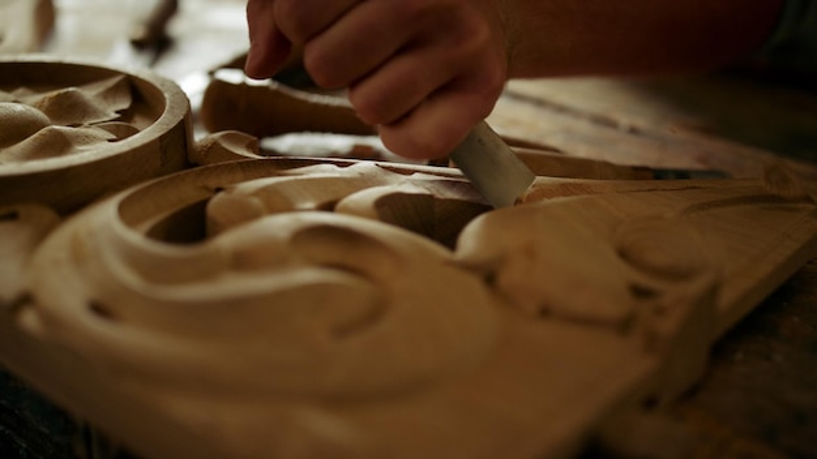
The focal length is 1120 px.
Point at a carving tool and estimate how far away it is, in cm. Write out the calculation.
Pixel: (492, 166)
Edge pixels: (466, 137), (518, 197)
Size in the image = √((518 - 466)² + (197 - 137)²) = 79 px
Actual size ≈ 3.0 cm
Distance from the camera = focal length × actual size / size in the image = 1120 × 3.0 / 79 = 42.5 cm
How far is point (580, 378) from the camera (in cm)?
33.7
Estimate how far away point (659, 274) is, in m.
0.371
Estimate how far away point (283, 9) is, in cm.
40.0
